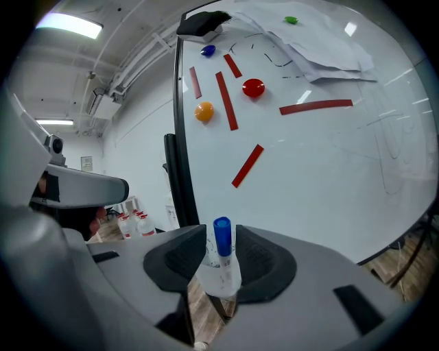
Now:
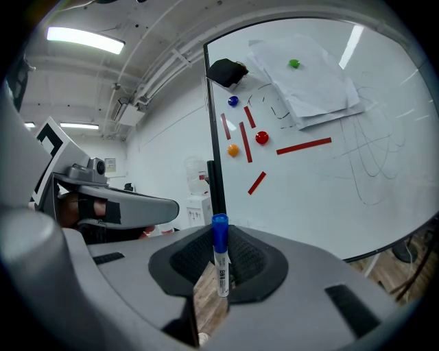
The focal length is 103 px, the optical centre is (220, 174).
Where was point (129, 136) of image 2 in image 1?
[105, 131]
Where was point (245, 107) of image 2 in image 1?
[226, 55]
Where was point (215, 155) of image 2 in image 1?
[178, 126]
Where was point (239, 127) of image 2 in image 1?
[215, 78]
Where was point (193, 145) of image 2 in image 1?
hidden
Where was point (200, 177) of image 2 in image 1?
hidden
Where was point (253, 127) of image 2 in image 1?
[238, 76]
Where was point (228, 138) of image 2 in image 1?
[198, 97]
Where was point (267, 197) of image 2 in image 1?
[267, 190]
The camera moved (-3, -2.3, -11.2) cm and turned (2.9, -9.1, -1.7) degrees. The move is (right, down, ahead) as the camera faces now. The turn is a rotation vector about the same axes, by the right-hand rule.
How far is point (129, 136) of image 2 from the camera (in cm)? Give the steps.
In image 1: (105, 131)
Lens distortion: too large to triangulate
Depth ~ 313.3 cm
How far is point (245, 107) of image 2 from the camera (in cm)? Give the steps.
In image 1: (226, 55)
Lens distortion: too large to triangulate
Depth ~ 23.7 cm
